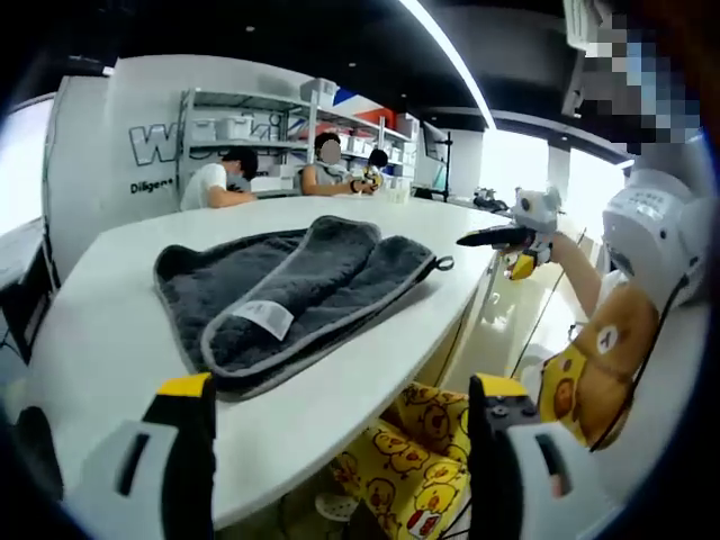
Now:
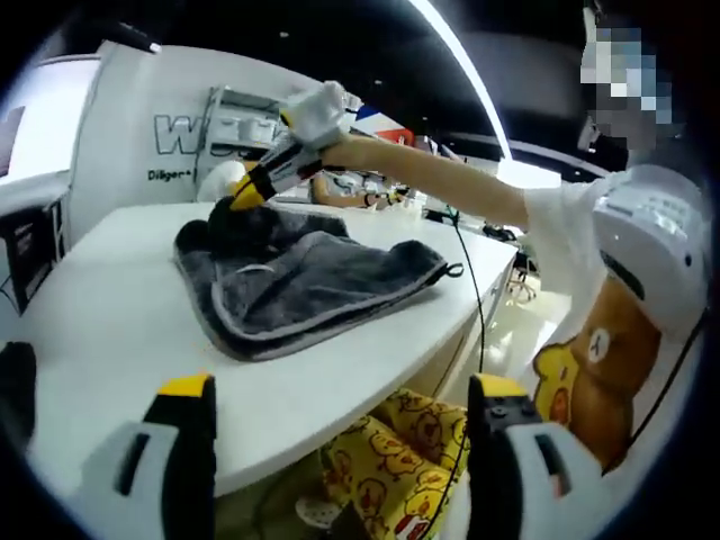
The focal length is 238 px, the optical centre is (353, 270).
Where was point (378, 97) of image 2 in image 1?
[354, 79]
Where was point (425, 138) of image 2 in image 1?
[407, 116]
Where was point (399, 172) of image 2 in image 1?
moved
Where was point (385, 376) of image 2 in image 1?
[371, 402]
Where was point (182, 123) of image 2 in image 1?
[158, 131]
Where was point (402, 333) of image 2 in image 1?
[389, 347]
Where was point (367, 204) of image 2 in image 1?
[353, 190]
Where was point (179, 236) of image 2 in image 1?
[158, 264]
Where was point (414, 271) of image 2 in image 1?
[400, 272]
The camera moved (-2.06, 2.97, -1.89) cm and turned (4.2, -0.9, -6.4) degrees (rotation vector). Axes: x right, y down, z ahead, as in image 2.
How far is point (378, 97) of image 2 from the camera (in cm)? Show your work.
In image 1: (354, 79)
Lens distortion: too large to triangulate
Depth by eye ≈ 372.6 cm
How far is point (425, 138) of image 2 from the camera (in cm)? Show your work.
In image 1: (407, 116)
Lens distortion: too large to triangulate
Depth by eye ≈ 537.2 cm
